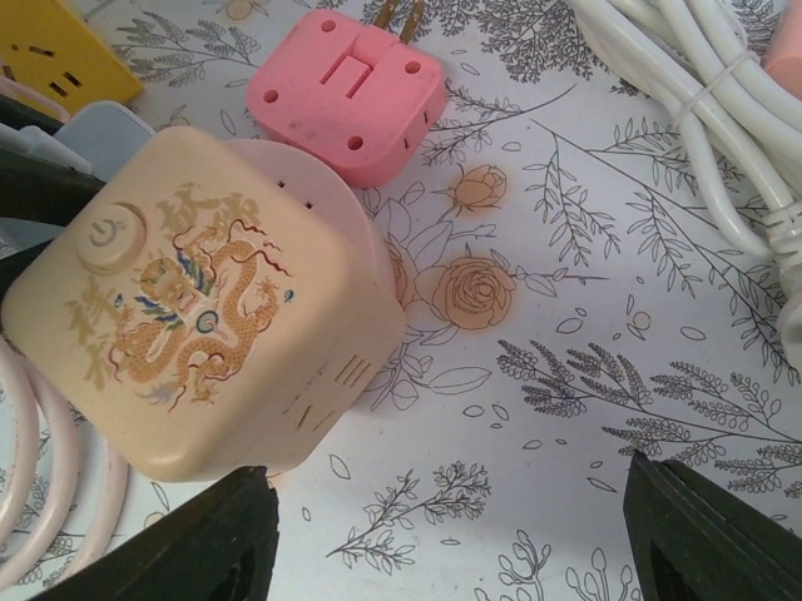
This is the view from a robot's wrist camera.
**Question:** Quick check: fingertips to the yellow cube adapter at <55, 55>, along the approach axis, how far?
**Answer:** about 137 millimeters

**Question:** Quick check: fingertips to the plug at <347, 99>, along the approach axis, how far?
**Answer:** about 135 millimeters

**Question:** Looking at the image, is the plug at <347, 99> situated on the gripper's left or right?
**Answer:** left

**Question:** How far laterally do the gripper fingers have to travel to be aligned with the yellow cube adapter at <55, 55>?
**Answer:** left by 149 millimeters

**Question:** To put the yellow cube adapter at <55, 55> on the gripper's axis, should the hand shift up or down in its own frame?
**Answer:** up

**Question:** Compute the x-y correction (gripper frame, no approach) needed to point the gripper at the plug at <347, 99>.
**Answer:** left by 43 millimeters, then up by 56 millimeters

